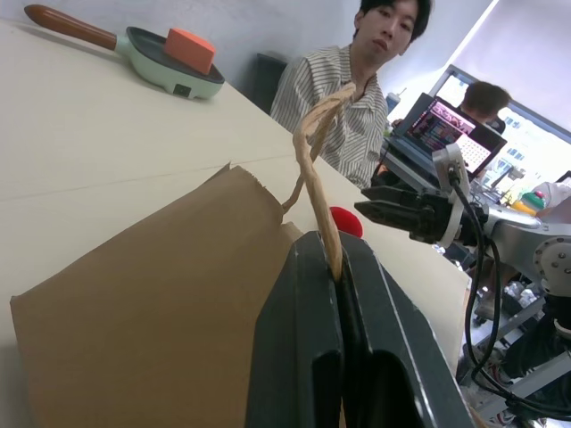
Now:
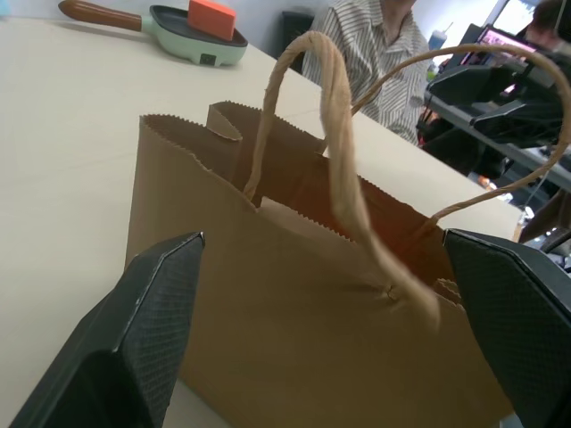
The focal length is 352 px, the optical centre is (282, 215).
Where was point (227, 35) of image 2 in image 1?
[204, 69]
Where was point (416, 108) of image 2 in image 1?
[372, 162]
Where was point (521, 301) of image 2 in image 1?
on the gripper
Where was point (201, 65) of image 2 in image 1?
[174, 95]
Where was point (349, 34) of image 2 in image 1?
[319, 85]
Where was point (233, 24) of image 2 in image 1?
[211, 59]
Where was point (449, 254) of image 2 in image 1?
on the gripper
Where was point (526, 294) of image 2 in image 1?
on the gripper
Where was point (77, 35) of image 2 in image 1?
[40, 42]
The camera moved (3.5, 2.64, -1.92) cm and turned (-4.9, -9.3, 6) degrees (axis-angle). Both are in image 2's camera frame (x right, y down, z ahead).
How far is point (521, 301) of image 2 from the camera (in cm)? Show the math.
Same point in image 1: it moves with the camera, so can't triangulate
Estimated depth ≈ 6.8 cm
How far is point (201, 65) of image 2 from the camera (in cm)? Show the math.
Same point in image 1: (174, 95)
Lens distortion: small
With the camera's turn undone = (174, 95) rotated by (4.9, 9.3, -6) degrees = (218, 75)
Shift in x = 218 - 201 = 17 px
Pixels from centre = 218 - 282 = -64 px
Depth = (focal length * move right - pixels from centre * move ahead) / shift = (352 * 3.5 - (-64) * (-1.92)) / 17 = (1232 - 122.88) / 17 = 1109.12 / 17 = 65.2 cm
